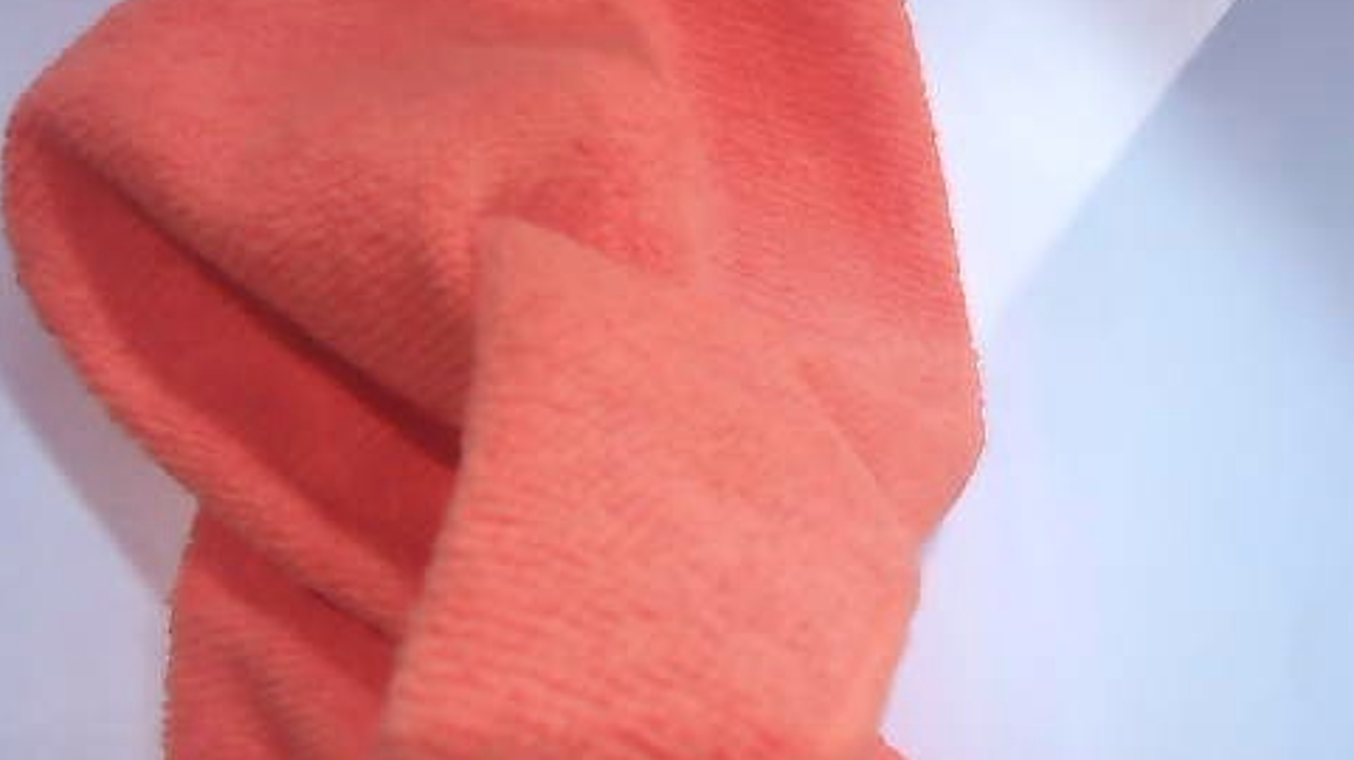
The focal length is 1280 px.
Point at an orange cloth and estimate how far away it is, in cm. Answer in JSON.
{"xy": [488, 229], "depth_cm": 15.8}
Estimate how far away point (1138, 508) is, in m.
0.255
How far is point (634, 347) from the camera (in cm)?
14.4
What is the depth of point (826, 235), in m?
0.212
